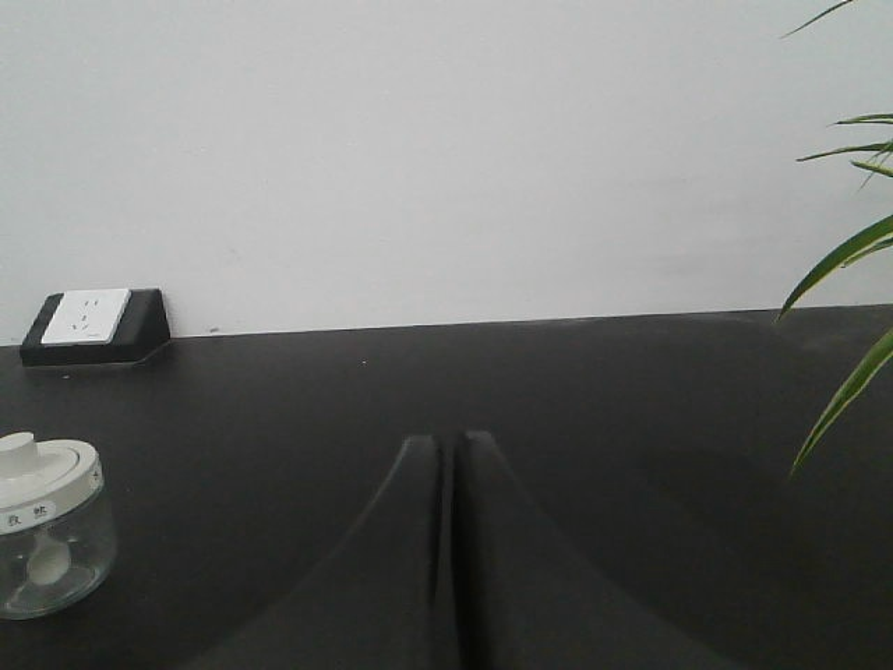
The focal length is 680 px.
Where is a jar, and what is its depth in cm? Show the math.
Position in the image: (57, 529)
Endpoints: (58, 440), (58, 609)
Size in pixels = 609 − 440 = 169 px
Actual size ≈ 9.8 cm
Depth = focal length × actual size ÷ size in pixels = 680 × 9.8 ÷ 169 = 39.4 cm
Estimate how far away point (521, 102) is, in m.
0.796
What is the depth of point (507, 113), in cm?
80.1
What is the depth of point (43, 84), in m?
0.821
